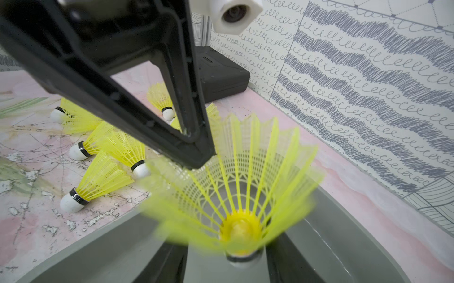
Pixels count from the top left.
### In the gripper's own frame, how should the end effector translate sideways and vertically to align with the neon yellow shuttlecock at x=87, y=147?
You'd move 224 millimetres to the left and 40 millimetres down.

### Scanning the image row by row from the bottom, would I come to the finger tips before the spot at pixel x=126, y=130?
Yes.

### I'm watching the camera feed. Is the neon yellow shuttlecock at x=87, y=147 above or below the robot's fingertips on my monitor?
In the image, the neon yellow shuttlecock at x=87, y=147 is above the robot's fingertips.

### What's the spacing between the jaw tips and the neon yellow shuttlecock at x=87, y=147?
It measures 278 millimetres.

